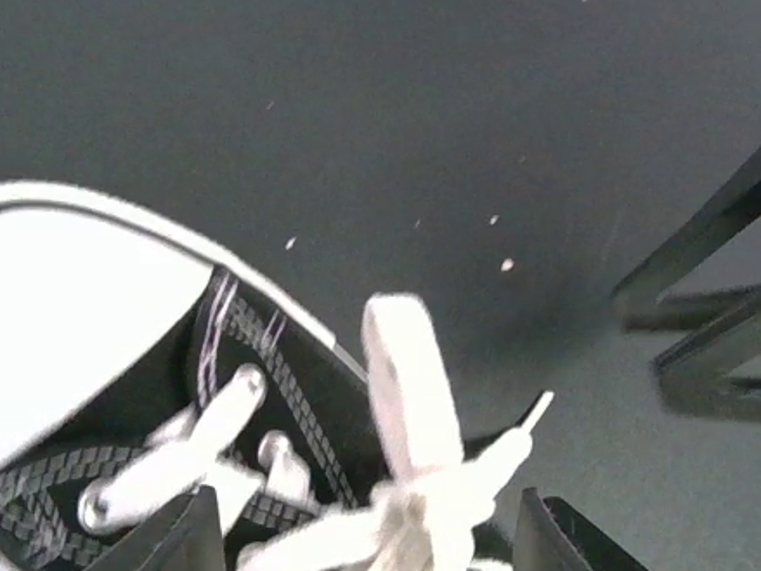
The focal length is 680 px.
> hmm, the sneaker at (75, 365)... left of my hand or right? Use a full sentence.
Horizontally, the sneaker at (75, 365) is offset from the gripper to the left.
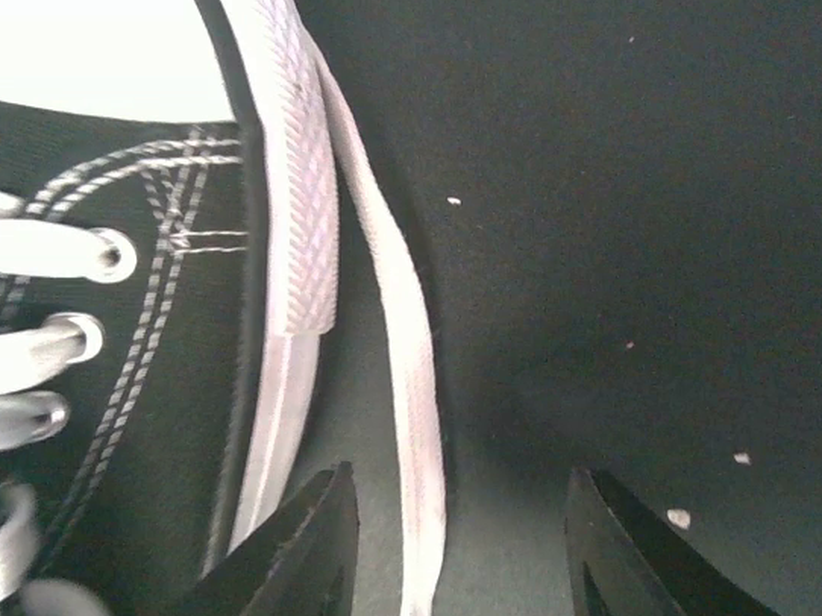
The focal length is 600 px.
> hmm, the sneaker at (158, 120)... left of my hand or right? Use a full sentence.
Horizontally, the sneaker at (158, 120) is offset from the gripper to the left.
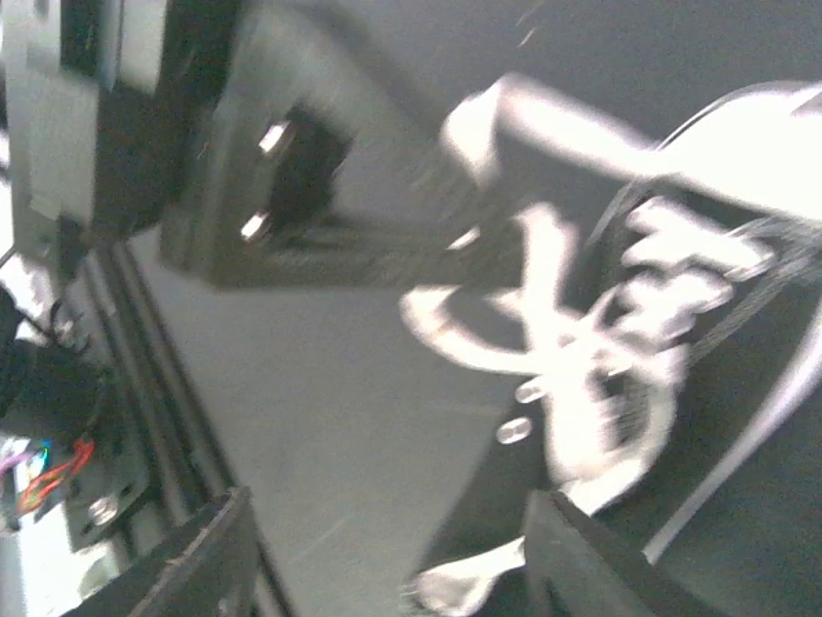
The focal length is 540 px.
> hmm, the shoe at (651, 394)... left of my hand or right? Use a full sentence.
Horizontally, the shoe at (651, 394) is offset from the gripper to the right.
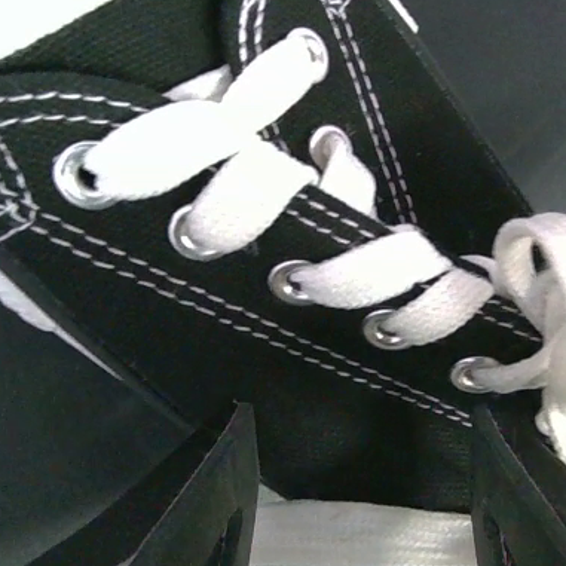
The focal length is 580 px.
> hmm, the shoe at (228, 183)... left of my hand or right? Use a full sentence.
Horizontally, the shoe at (228, 183) is offset from the gripper to the left.
